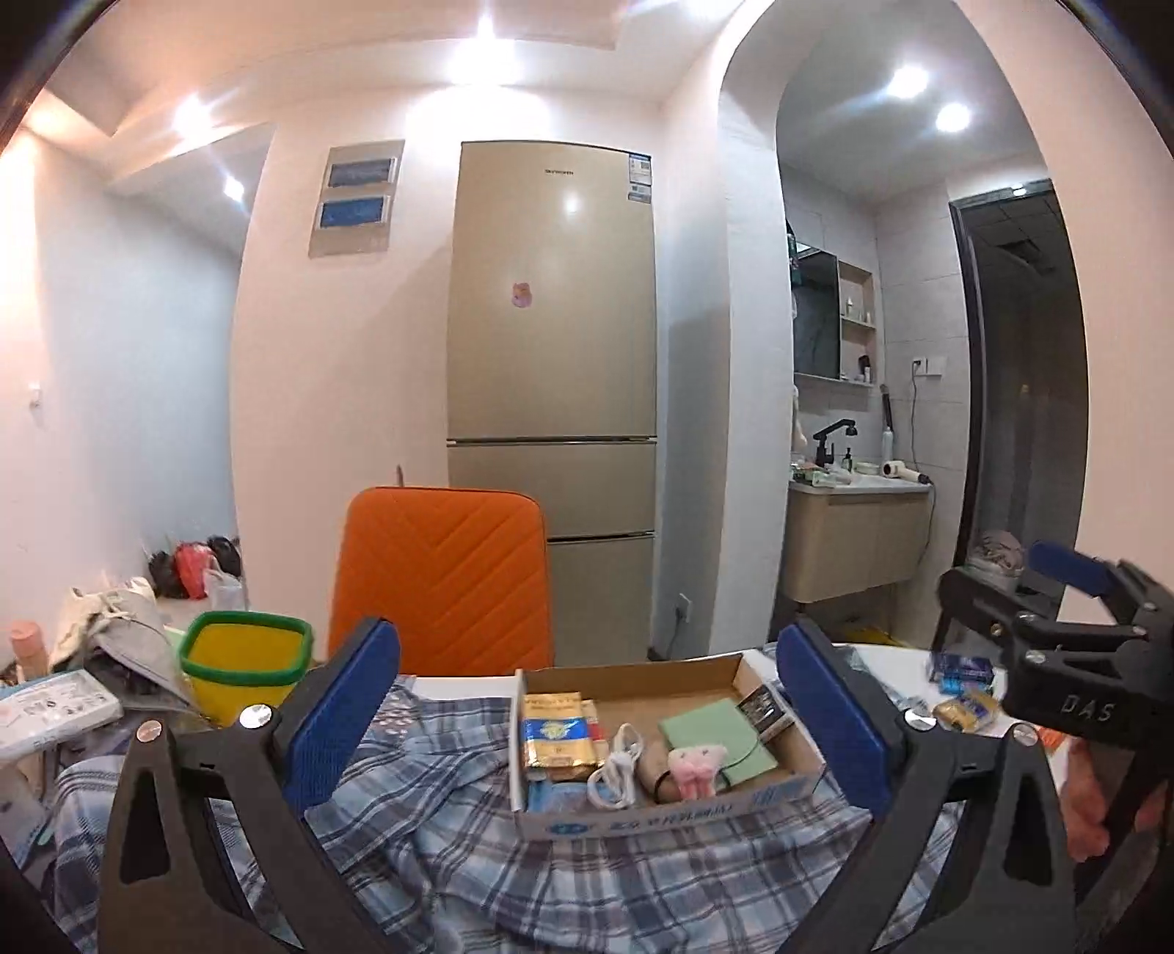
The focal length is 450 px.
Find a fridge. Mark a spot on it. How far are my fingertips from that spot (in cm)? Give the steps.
Where the fingertips would meet: pixel (583, 607), depth ≈ 13.1 cm
Fridge: pixel (551, 366), depth ≈ 103.7 cm
Ahead = object depth - fingertip depth = 103.7 - 13.1 = 90.6 cm
Right of the fingertips ≈ -7.8 cm
Down from the fingertips ≈ -32.6 cm
Total distance = √(ahead² + right² + down²) = √(90.6² + (-7.8)² + (-32.6)²) = 96.6 cm
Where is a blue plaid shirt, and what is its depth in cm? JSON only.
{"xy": [469, 829], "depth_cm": 25.5}
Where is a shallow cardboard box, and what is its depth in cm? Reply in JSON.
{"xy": [777, 795], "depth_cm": 26.5}
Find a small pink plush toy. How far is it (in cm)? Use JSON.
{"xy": [698, 764], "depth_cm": 27.7}
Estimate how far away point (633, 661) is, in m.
1.219
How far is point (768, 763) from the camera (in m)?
0.289
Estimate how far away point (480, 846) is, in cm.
24.1
